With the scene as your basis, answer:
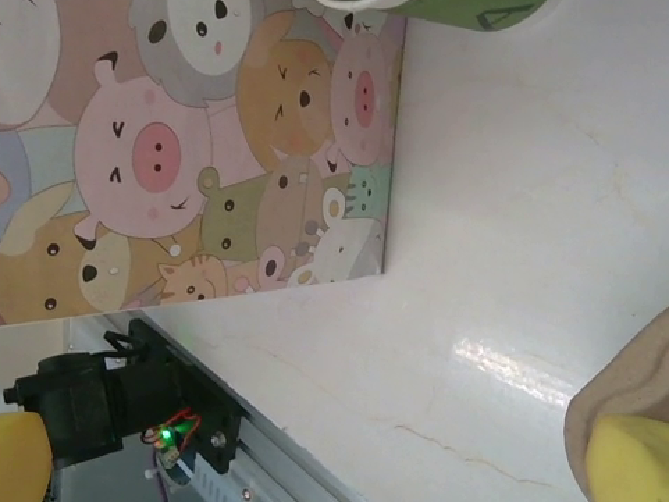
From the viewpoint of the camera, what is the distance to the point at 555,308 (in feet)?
0.868

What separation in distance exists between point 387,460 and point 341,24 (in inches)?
10.17

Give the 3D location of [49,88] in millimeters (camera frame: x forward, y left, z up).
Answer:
(178, 96, 55)

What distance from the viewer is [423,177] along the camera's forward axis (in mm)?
312

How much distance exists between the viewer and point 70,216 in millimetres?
195

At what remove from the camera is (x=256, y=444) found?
447mm

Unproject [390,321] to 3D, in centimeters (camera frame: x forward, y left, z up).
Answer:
(33.7, -3.4, -4.3)

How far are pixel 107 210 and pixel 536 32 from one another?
0.210 m

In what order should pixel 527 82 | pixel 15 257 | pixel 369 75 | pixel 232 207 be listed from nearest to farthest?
1. pixel 15 257
2. pixel 232 207
3. pixel 527 82
4. pixel 369 75

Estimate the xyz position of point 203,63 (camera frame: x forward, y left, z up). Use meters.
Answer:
(0.216, 0.052, 0.075)

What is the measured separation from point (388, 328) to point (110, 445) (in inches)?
10.35

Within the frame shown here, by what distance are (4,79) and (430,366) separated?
251 mm

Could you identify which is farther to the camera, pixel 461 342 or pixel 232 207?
pixel 461 342

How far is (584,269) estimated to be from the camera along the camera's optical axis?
0.832 feet

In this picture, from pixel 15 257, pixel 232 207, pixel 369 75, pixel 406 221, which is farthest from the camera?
pixel 406 221

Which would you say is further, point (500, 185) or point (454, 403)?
point (454, 403)

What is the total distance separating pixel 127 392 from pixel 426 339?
28.2 cm

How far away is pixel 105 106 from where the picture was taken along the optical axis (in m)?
0.192

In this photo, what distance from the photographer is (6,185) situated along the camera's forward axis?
17.7 centimetres

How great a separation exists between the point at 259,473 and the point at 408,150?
292mm

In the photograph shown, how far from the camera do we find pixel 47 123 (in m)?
0.180

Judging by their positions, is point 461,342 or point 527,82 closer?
point 527,82

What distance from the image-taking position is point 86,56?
7.24 inches
